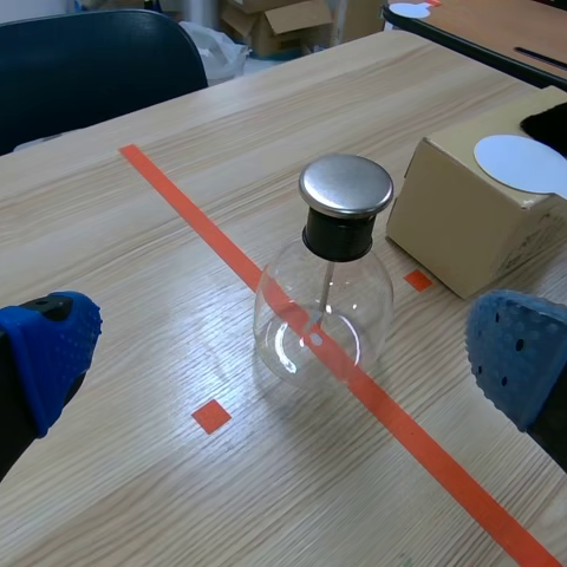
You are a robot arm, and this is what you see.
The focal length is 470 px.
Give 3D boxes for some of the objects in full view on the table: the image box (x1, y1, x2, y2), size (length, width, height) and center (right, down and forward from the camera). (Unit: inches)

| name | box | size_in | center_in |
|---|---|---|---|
| clear glass bottle | [254, 155, 393, 390] | [3.1, 2.4, 6.0] | [1.0, 0.3, 11.5] |

